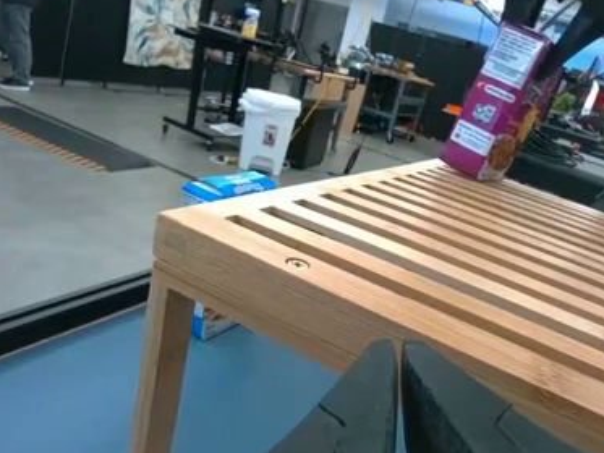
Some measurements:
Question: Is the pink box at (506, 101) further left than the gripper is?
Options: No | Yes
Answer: No

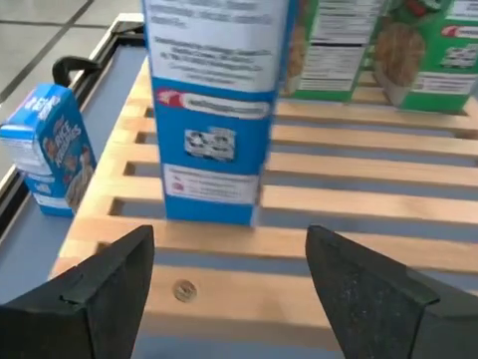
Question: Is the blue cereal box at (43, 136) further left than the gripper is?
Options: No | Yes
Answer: Yes

